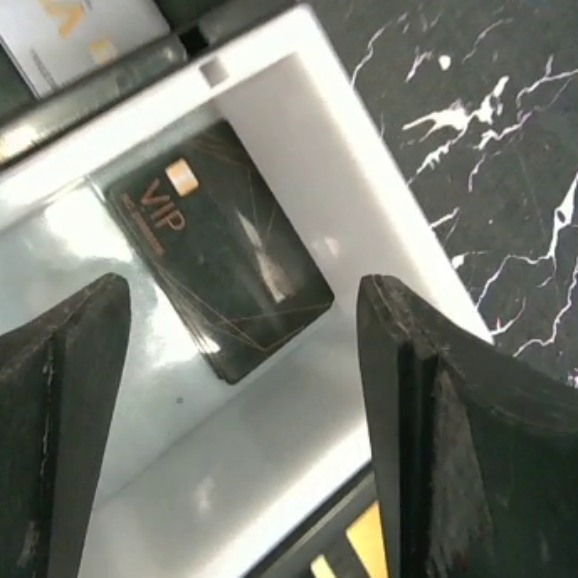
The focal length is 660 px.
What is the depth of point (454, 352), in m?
0.09
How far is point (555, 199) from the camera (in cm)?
32.2
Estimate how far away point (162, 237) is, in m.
0.24
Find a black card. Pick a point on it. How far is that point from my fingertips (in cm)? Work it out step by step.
Where the fingertips would meet: at (242, 285), depth ≈ 14.9 cm
Black card: at (219, 246), depth ≈ 25.2 cm
Forward = object depth - fingertip depth = 25.2 - 14.9 = 10.3 cm
Right of the fingertips ≈ -1.4 cm
Down from the fingertips ≈ -0.4 cm
Total distance = √(forward² + right² + down²) = √(10.3² + (-1.4)² + (-0.4)²) = 10.4 cm
